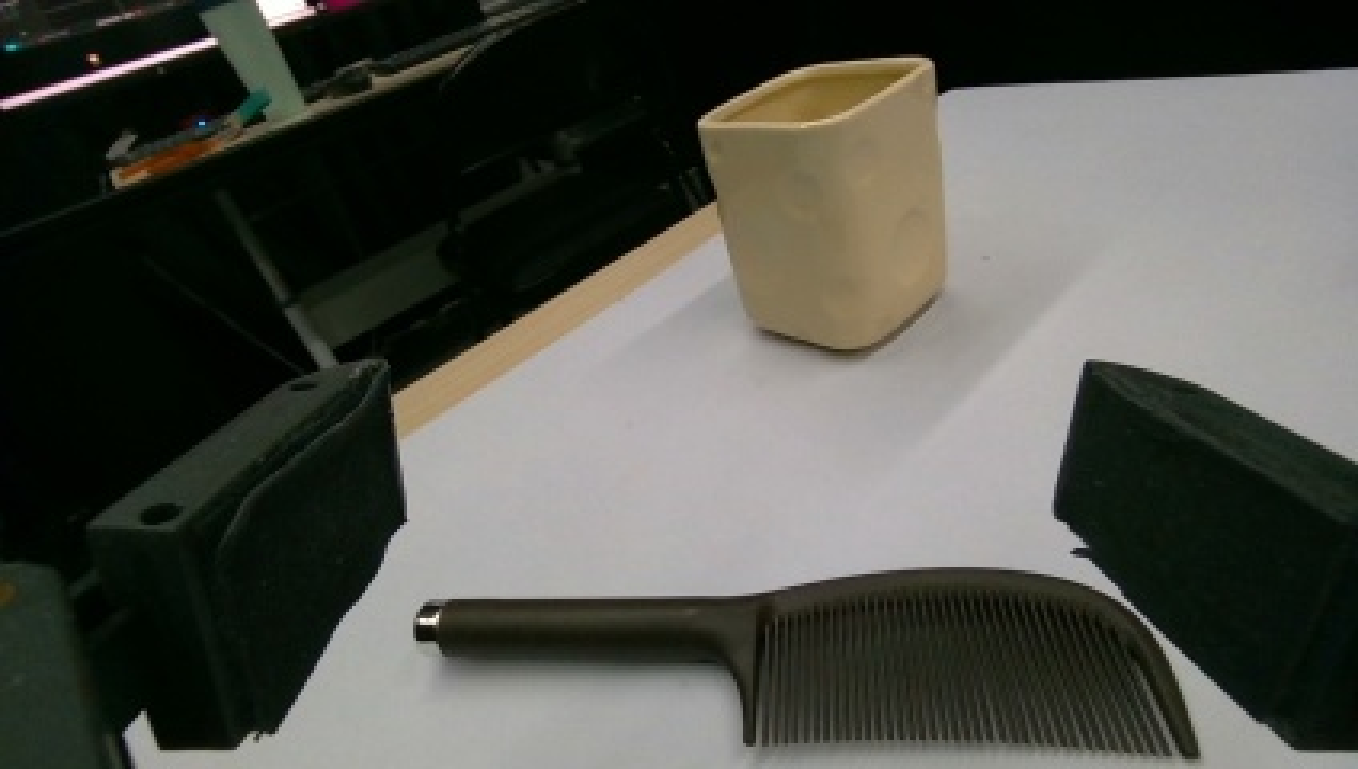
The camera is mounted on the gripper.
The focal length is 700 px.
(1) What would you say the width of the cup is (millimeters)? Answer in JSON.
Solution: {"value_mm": 100}
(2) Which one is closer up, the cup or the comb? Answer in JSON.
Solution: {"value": "comb"}
